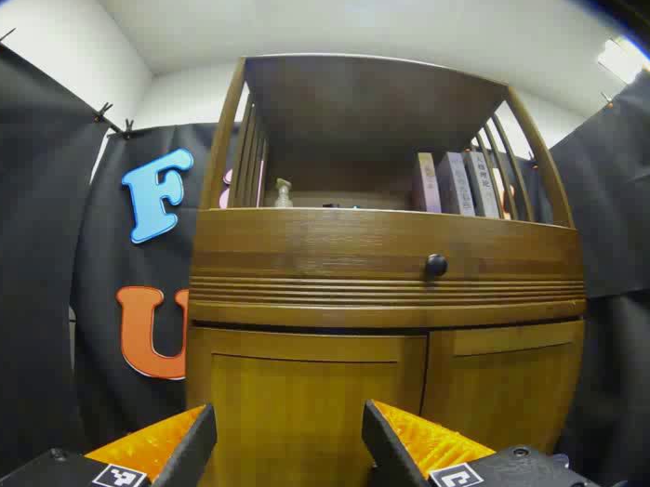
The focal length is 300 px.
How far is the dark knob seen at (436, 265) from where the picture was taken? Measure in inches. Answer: 12.0
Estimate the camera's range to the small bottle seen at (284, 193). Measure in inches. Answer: 26.0
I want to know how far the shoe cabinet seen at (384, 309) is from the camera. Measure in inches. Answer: 11.8
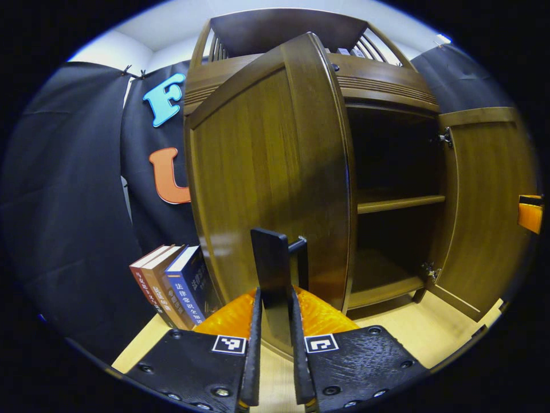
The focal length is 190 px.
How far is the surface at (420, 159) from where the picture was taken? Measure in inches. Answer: 13.8
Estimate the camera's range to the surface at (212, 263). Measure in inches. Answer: 12.2
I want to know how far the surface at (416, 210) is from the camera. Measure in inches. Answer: 16.2
